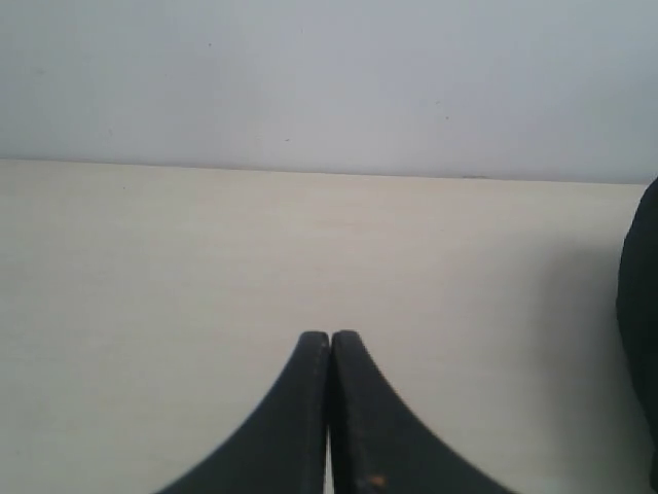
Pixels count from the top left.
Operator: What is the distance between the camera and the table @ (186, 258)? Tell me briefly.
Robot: The table @ (186, 258) appears at a camera distance of 20.2 inches.
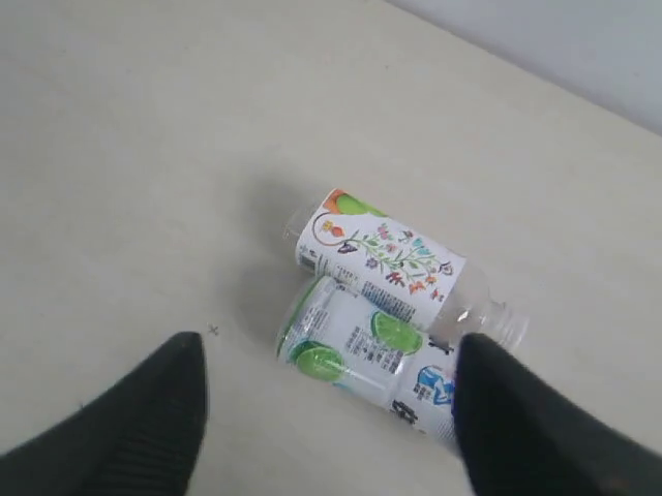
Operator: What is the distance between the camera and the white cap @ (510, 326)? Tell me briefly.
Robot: The white cap @ (510, 326) appears at a camera distance of 13.9 inches.
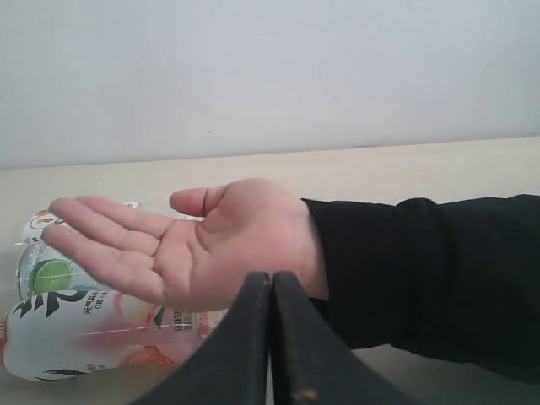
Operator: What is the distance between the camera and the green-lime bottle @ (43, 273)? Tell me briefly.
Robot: The green-lime bottle @ (43, 273) appears at a camera distance of 14.5 inches.
